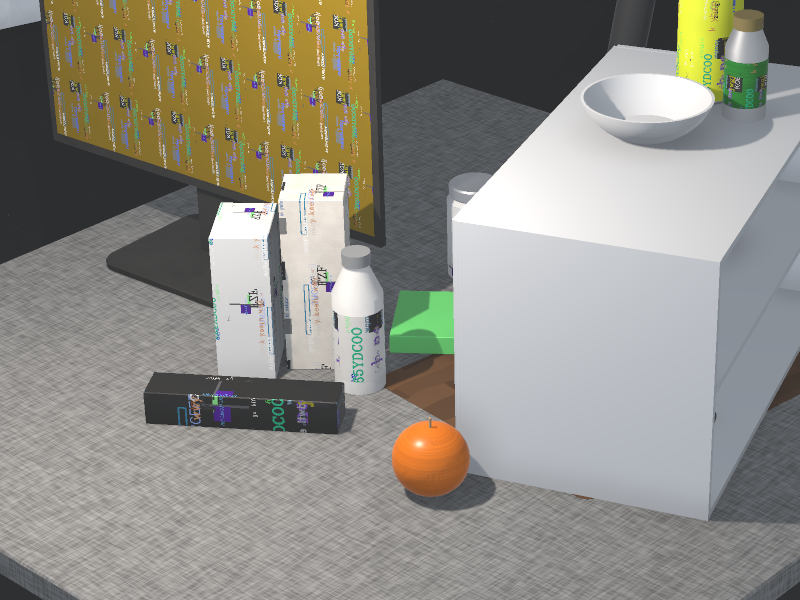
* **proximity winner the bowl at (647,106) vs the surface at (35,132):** The bowl at (647,106)
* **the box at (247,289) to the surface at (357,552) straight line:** 0.36 m
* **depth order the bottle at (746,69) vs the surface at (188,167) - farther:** The surface at (188,167)
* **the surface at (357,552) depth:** 2.02 m
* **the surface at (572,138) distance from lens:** 2.19 m
